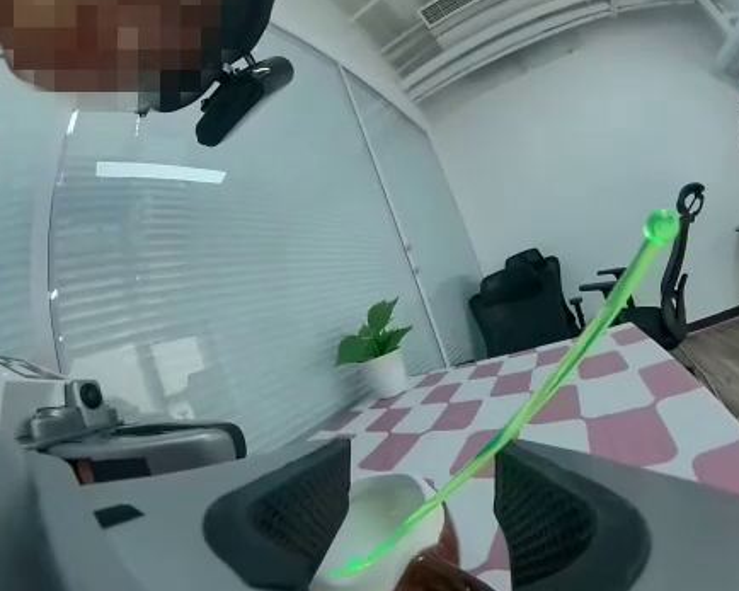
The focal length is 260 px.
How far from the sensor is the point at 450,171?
86.21 inches

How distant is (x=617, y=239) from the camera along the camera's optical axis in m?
1.387

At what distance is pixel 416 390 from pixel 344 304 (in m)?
0.332

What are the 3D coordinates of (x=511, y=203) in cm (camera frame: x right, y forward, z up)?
(116.6, 189.0, 79.8)

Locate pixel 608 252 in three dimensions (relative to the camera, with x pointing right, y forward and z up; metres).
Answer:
(1.800, 1.440, 0.360)

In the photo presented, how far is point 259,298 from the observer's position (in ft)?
1.894

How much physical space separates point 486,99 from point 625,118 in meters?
1.221

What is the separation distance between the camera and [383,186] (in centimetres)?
114.3

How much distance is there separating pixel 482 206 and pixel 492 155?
1.549ft

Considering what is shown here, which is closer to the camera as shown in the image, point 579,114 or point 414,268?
point 414,268

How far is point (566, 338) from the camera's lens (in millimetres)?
999

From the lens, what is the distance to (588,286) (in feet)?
3.213

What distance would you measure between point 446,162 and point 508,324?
1.719 metres

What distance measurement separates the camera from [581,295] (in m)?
1.606

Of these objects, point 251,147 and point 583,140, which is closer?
point 251,147

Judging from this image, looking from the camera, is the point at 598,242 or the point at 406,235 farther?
the point at 598,242

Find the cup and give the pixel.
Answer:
(361, 518)

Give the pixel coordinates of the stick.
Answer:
(559, 370)

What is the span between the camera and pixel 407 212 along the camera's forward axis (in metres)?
1.237
